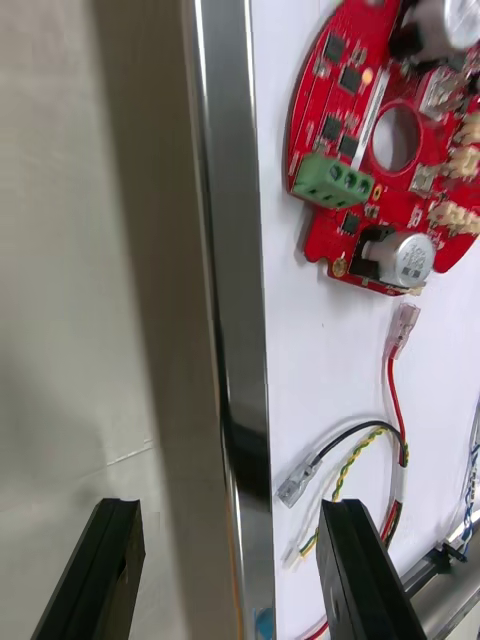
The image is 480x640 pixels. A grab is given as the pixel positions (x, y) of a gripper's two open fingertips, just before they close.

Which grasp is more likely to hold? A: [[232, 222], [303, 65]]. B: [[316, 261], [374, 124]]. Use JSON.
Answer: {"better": "B", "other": "misses"}

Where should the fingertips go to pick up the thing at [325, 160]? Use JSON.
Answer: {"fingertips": [[306, 240], [348, 126]]}

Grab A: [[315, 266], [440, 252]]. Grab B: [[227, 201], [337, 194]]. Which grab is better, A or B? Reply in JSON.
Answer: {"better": "A", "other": "misses"}

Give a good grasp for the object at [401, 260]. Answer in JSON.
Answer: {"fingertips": [[367, 311], [403, 192]]}

